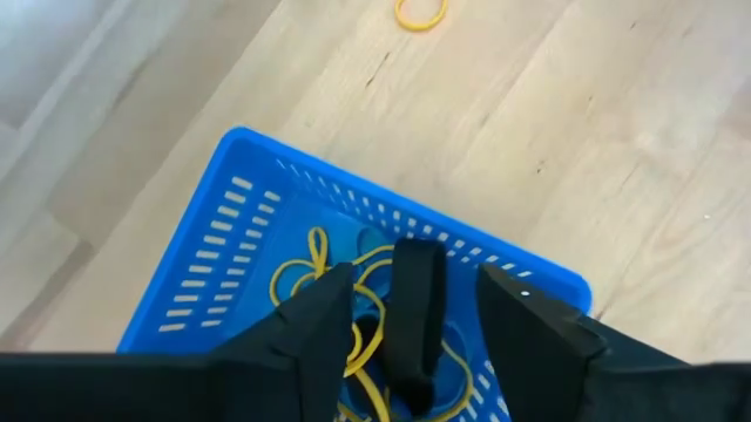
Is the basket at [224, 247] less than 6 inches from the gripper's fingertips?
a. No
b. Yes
b.

